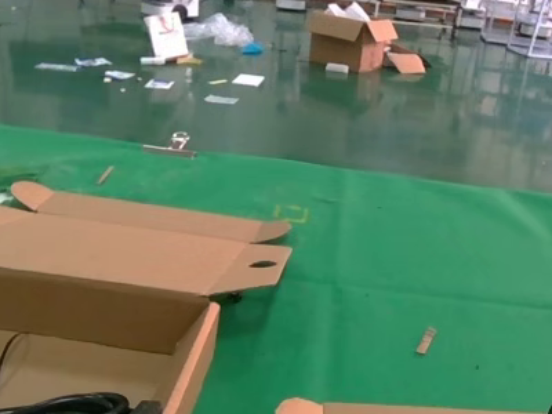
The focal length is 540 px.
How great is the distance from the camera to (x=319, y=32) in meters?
4.14

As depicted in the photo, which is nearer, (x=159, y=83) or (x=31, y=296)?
(x=31, y=296)

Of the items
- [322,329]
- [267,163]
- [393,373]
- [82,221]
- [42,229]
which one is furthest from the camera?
[267,163]

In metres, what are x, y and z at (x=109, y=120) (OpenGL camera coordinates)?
(-0.868, 0.455, -2.902)

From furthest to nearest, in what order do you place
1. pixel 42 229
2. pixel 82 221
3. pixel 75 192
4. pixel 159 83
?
pixel 159 83
pixel 75 192
pixel 82 221
pixel 42 229

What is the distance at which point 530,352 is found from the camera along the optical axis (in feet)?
1.42

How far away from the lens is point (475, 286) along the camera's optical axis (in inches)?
20.31

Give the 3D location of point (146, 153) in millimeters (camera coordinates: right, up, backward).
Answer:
(-174, 73, -749)

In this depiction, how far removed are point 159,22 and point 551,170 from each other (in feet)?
9.12

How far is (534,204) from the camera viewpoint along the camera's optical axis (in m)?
0.68

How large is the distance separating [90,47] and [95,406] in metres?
4.18

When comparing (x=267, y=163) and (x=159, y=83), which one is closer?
(x=267, y=163)

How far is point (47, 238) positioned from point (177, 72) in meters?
3.40

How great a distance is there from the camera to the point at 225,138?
283.0 cm

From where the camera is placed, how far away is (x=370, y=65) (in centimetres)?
416.3

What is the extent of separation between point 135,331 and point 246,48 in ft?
13.74

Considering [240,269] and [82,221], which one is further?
[82,221]

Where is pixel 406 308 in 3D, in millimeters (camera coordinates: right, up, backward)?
(117, -91, -480)

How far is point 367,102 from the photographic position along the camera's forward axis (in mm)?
3505

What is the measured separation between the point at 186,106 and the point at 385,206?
268.3 centimetres

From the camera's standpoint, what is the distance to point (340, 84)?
3779 mm

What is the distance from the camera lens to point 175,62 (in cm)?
392.4

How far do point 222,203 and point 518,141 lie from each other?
2.92 meters
